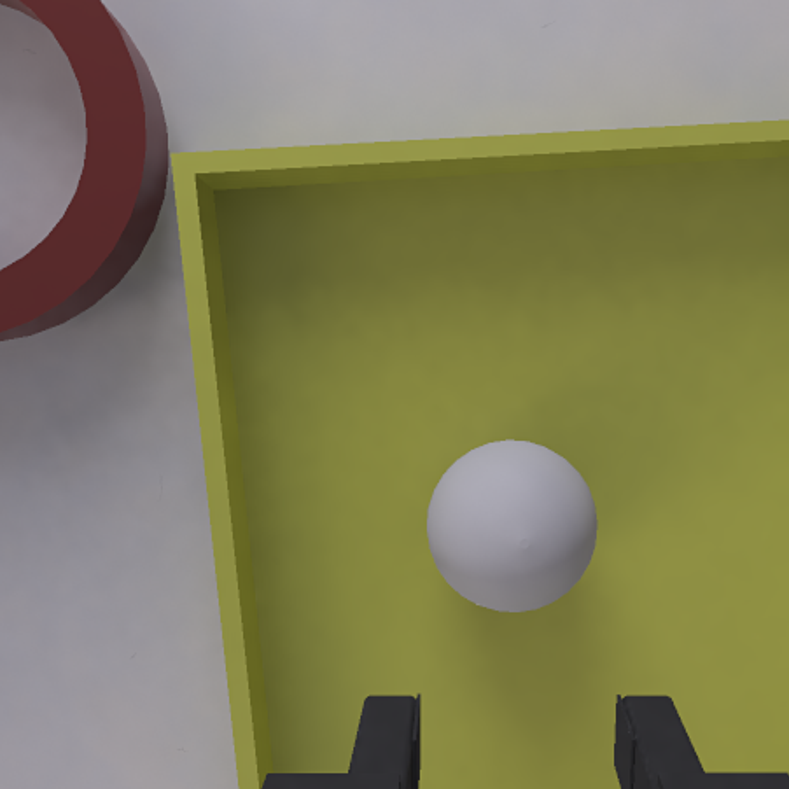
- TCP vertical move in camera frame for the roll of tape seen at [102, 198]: up
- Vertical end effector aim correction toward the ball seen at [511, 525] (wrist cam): up
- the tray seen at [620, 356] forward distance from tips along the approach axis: 11.4 centimeters
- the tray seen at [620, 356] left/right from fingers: 3.5 centimeters right
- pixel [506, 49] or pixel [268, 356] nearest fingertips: pixel [268, 356]
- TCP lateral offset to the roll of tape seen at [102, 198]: 9.8 centimeters left
